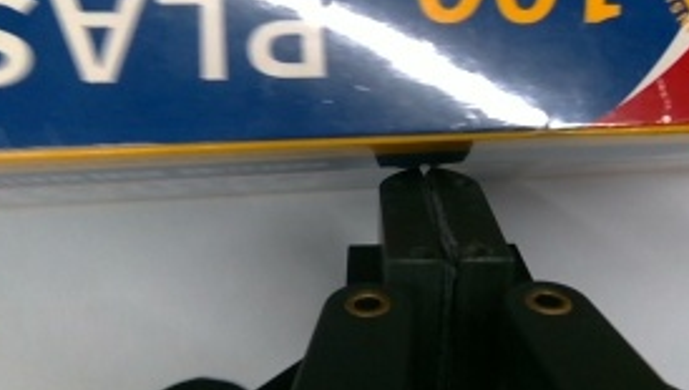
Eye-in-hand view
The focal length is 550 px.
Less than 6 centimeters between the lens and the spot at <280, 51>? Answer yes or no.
No.

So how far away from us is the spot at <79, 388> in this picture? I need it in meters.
0.165 meters.

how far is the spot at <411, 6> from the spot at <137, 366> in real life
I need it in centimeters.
13.5 centimeters.

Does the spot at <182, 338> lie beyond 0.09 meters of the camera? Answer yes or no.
Yes.

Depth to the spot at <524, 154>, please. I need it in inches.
4.2 inches.

